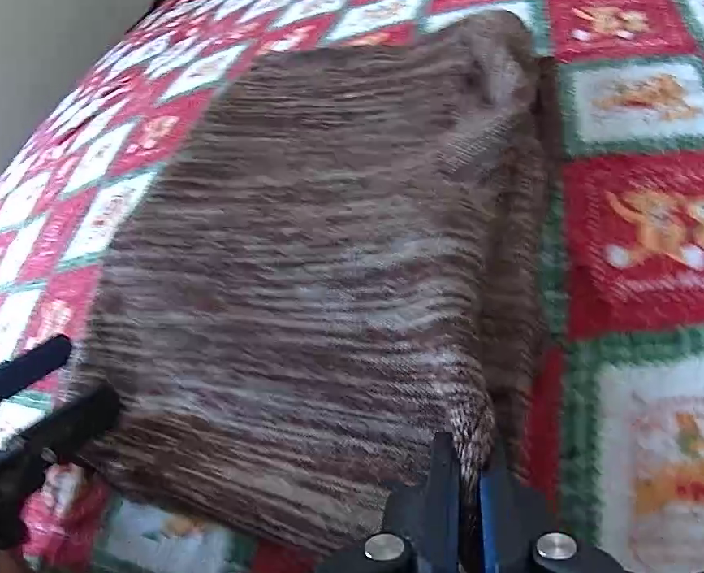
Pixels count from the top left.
How much further away from here is the spot at pixel (263,81) than the brown striped knit garment seen at (310,263)? I need it in inches.
3.5
How distant is the spot at pixel (95,72) from the spot at pixel (498,276)? I need it in inches.
41.6
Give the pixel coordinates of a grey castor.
not in this picture
